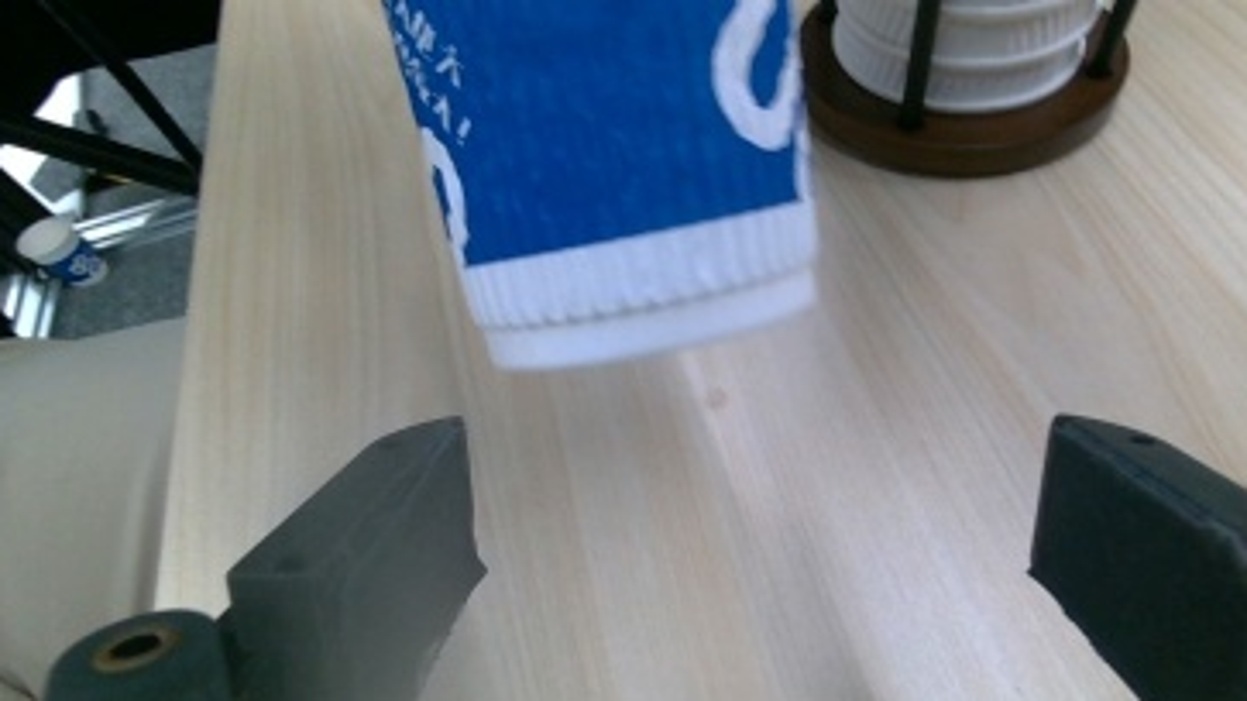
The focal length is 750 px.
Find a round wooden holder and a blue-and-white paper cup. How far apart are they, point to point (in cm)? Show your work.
Round wooden holder: at (1008, 142), depth ~ 22.2 cm
Blue-and-white paper cup: at (613, 121), depth ~ 10.1 cm
Difference in the image plane ~ 11.3 cm
Depth difference = 22.2 - 10.1 = 12.1 cm
Distance = sqrt(difference in the image plane**2 + depth difference**2) = sqrt(11.3**2 + 12.1**2) = 16.6 cm
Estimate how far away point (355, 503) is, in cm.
7.4
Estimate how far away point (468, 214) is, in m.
0.108
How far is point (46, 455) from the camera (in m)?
0.305
